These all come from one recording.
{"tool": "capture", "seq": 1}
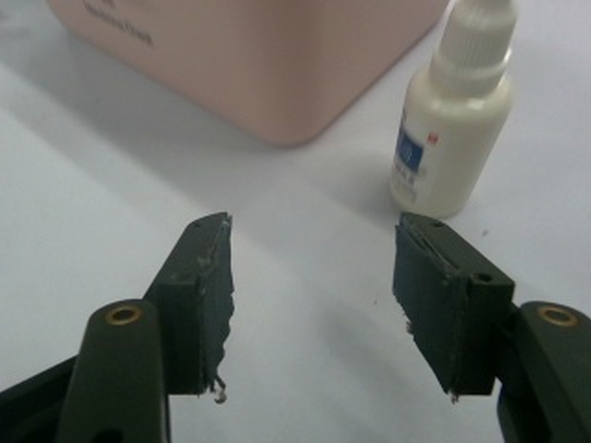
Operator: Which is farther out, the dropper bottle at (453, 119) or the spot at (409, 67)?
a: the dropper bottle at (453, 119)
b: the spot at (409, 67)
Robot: b
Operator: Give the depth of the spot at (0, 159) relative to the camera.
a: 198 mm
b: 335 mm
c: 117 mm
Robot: a
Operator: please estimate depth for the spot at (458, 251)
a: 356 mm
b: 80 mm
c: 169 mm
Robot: b
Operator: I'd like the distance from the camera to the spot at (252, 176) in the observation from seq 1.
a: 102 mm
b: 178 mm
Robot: b
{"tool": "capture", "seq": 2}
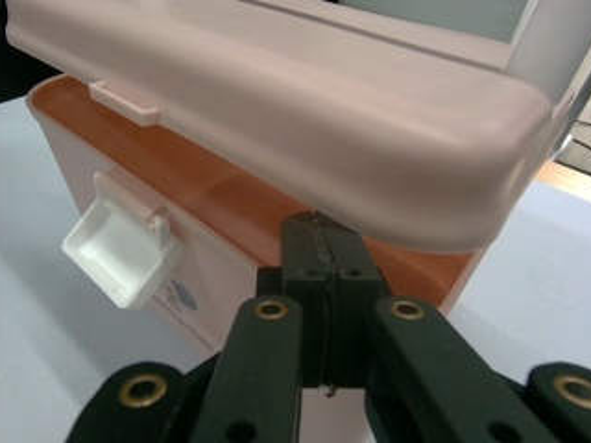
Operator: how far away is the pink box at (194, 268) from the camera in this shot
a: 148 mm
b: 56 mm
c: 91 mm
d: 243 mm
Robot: a
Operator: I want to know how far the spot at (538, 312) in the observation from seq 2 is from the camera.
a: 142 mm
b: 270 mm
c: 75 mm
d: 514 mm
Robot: b
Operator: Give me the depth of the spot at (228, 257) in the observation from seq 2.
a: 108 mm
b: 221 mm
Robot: a
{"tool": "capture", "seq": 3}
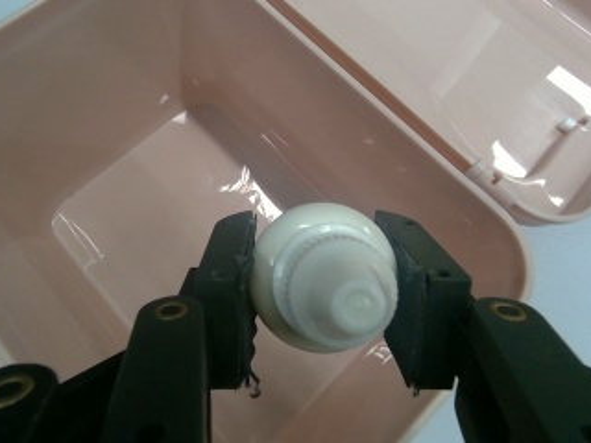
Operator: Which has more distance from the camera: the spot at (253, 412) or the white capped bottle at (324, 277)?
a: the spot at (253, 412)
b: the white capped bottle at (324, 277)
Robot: a
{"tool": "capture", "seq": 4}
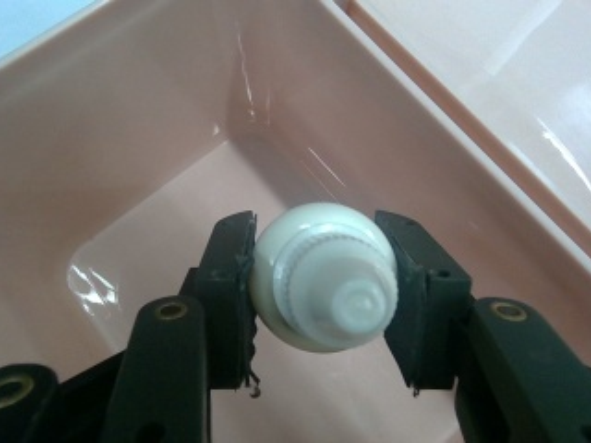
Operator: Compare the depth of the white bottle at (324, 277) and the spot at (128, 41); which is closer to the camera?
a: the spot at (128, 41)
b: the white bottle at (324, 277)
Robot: b
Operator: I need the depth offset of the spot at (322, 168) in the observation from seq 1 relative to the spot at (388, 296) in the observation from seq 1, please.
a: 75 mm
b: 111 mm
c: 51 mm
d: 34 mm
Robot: d
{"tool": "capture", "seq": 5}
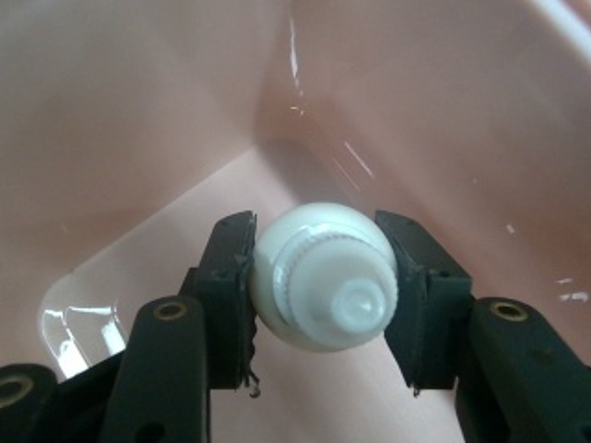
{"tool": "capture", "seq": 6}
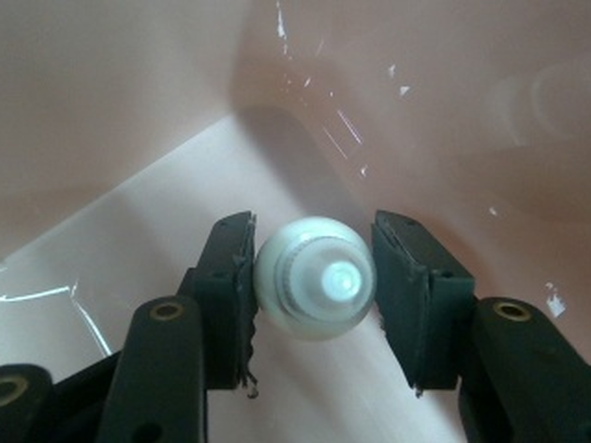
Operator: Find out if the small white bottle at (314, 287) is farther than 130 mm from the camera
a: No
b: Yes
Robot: a
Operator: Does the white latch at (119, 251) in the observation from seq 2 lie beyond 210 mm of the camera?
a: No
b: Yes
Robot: a
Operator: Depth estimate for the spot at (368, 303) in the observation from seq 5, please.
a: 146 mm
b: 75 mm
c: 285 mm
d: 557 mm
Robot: b
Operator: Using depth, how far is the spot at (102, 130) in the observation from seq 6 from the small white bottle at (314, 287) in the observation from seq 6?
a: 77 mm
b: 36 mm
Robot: a
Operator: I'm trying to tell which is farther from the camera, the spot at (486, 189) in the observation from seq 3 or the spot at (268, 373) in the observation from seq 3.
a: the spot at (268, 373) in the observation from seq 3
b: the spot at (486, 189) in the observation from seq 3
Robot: a
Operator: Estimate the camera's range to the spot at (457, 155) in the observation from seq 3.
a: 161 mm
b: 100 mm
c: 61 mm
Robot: a
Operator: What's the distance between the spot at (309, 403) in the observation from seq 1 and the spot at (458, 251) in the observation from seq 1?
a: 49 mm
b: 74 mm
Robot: b
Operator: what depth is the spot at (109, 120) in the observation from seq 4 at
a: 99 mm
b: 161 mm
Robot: b
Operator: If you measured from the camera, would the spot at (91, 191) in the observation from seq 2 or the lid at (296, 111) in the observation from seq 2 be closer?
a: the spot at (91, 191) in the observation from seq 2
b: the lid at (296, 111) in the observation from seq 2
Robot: b
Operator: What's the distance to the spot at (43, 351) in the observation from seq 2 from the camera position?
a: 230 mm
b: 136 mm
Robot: a
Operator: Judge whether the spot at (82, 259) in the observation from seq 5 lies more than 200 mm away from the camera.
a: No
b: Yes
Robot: a
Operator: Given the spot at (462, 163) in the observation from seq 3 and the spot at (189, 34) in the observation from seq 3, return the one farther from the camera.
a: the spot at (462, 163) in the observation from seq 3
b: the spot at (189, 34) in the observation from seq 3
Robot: b
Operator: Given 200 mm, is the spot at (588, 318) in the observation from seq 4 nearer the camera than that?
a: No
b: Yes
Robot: b
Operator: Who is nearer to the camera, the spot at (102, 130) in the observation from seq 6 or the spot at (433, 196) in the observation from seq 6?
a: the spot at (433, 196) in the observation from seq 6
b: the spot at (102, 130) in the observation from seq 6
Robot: b
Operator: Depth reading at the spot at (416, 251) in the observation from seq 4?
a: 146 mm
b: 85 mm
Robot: b
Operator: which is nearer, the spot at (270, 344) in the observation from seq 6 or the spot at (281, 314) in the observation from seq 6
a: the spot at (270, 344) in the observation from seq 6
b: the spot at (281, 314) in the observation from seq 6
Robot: b
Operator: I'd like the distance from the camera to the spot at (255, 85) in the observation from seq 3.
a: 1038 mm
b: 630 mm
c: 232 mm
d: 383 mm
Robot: c
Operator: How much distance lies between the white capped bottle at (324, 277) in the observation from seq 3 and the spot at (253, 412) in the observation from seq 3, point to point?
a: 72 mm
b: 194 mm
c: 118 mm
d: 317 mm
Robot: b
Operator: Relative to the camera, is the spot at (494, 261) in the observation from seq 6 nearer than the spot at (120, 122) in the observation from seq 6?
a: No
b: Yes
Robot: a
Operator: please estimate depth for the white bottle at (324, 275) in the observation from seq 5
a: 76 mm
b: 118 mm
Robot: a
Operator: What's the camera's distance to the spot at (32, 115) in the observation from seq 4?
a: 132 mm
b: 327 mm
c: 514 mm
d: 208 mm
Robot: a
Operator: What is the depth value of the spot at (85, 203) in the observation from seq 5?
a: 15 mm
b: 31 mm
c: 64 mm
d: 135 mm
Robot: d
